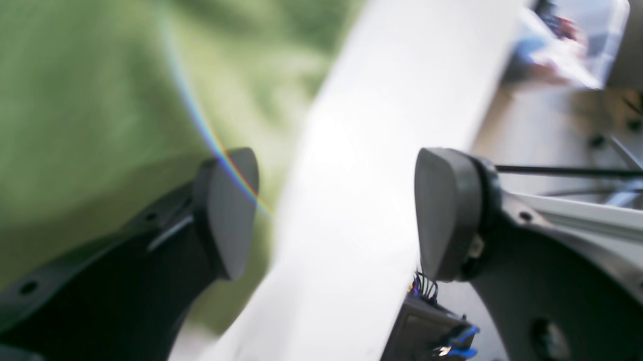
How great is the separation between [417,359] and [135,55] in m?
0.68

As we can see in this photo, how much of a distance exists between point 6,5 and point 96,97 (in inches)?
1.51

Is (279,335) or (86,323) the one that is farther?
(279,335)

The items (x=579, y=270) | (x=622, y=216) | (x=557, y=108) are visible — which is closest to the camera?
(x=579, y=270)

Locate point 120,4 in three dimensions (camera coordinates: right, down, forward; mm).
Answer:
(-75, -67, 124)

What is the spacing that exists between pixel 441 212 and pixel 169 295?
0.07m

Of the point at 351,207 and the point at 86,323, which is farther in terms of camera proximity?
the point at 351,207

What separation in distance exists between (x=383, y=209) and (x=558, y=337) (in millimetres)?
155

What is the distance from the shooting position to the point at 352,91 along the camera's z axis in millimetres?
194

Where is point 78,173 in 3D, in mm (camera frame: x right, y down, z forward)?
(-96, -3, 130)

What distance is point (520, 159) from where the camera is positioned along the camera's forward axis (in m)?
1.40

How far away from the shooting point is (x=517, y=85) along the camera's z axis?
1223 mm

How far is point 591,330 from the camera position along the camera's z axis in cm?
5.2

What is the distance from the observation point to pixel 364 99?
0.20 m

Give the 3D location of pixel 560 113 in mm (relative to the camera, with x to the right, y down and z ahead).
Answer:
(1193, -334, 1464)

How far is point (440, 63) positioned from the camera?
21.2 cm

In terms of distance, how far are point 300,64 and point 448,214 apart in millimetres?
118

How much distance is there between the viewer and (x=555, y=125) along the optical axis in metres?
1.46

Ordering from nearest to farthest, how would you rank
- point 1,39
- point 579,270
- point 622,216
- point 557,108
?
point 579,270 → point 1,39 → point 622,216 → point 557,108

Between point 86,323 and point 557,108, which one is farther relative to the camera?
point 557,108

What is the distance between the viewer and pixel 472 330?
647 mm

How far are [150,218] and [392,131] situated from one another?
16.3cm

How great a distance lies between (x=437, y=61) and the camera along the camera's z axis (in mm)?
211
